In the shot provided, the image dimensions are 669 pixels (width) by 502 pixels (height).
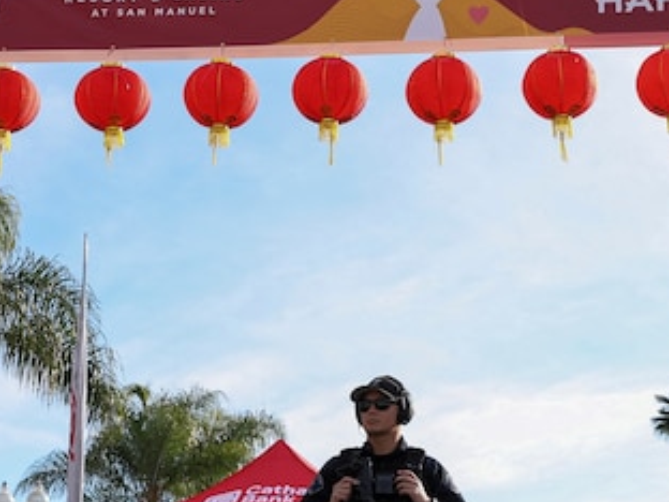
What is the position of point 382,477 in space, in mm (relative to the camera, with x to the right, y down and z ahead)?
(188, 898, 6422)

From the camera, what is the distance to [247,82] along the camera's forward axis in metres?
12.5

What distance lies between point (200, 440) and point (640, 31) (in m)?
28.0

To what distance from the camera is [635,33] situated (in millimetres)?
11980

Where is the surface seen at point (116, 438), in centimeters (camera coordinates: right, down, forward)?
(-495, 433, 3797)

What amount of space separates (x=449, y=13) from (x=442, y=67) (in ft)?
1.48

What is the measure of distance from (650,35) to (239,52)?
3.10 m

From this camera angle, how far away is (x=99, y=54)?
12.7 meters

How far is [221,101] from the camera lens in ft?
40.6

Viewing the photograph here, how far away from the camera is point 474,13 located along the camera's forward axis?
1225 centimetres

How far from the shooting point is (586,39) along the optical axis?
12.1 meters

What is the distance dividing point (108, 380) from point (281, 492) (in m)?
10.6

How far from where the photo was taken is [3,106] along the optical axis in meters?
12.8

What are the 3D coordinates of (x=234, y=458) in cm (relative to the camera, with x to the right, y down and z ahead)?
(-234, 490, 3873)

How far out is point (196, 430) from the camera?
3868cm

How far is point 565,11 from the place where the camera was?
39.8 ft
